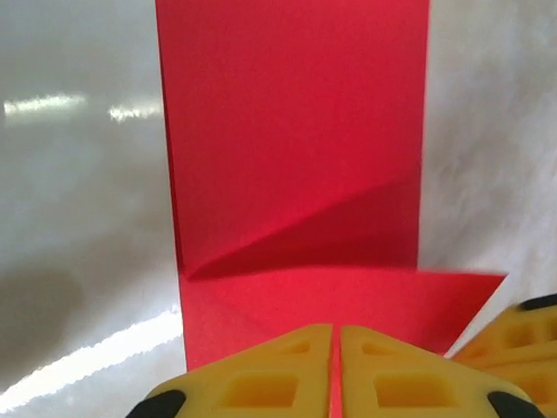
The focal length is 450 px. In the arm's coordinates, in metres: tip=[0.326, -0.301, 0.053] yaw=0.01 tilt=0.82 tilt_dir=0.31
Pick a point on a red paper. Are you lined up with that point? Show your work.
Red paper: pixel (294, 10)
Spot straight below the gripper: (234, 286)
Offset right in the picture ≈ 0.022 m
Offset up in the picture ≈ 0.073 m
Picture right, in the arm's axes = (cos(yaw), sin(yaw)) = (cos(0.01), sin(0.01)) = (1.000, 0.010)
Picture up, in the arm's axes = (-sin(yaw), cos(yaw)) = (-0.010, 1.000)
Move = offset right · picture right + offset up · picture up = 0.022 · (1.000, 0.010) + 0.073 · (-0.010, 1.000) = (0.021, 0.073) m
New position = tip + move = (0.326, -0.301) + (0.021, 0.073) = (0.347, -0.228) m
Length of the move = √(0.021² + 0.073²) = 0.076 m
Lined up (within 0.02 m)? 0.076 ≥ 0.02, so no
